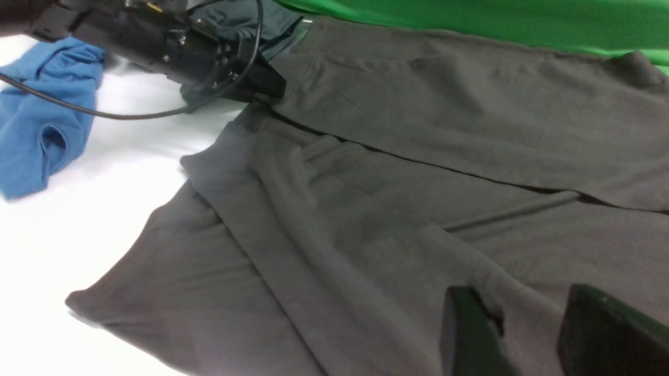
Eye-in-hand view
The picture puts the spot at (60, 16) at a depth of 40 cm.
The picture puts the spot at (152, 294) at a depth of 46 cm.
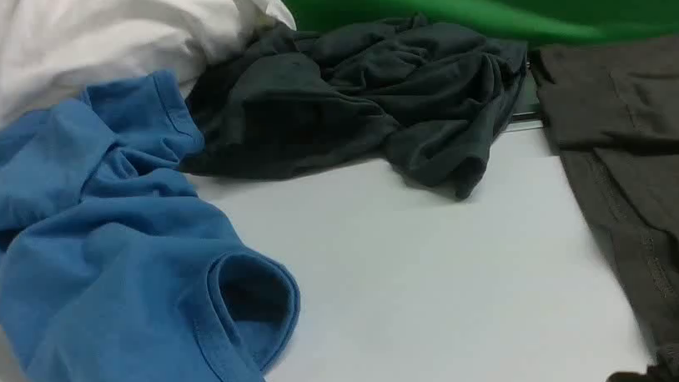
The picture puts the spot at (284, 78) at a depth of 50 cm.
The picture puts the spot at (27, 285) at a depth of 37 cm.
